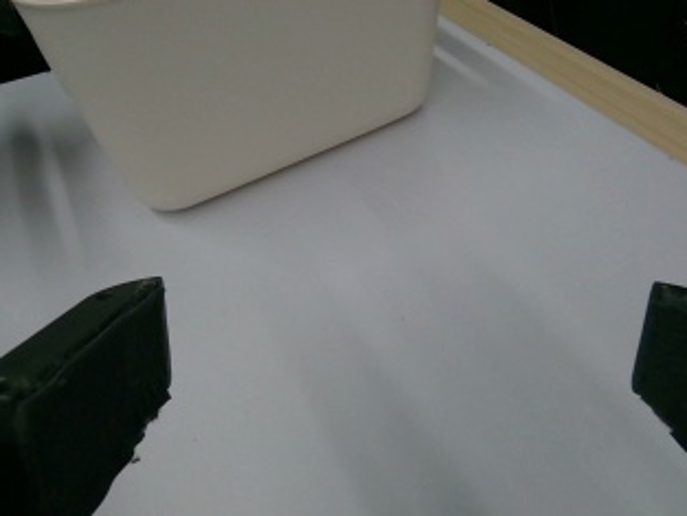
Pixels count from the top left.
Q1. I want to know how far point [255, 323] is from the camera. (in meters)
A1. Its depth is about 0.275 m.

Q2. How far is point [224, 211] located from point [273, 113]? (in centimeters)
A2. Straight line: 7.6 cm.

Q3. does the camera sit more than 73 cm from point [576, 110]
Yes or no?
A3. no

